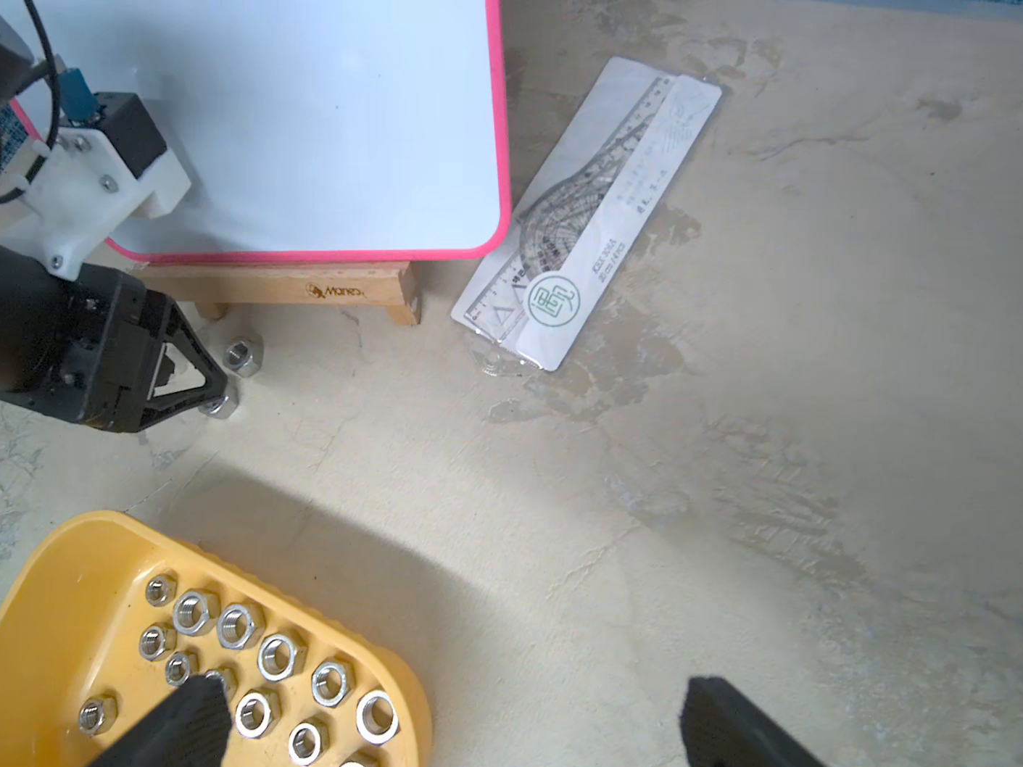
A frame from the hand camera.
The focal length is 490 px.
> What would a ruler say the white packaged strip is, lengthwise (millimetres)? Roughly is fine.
about 211mm
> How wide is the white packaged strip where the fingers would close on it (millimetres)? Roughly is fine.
about 79mm
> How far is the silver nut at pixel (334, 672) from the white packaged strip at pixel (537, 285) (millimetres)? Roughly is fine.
about 250mm
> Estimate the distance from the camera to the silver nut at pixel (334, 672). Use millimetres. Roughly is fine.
about 282mm
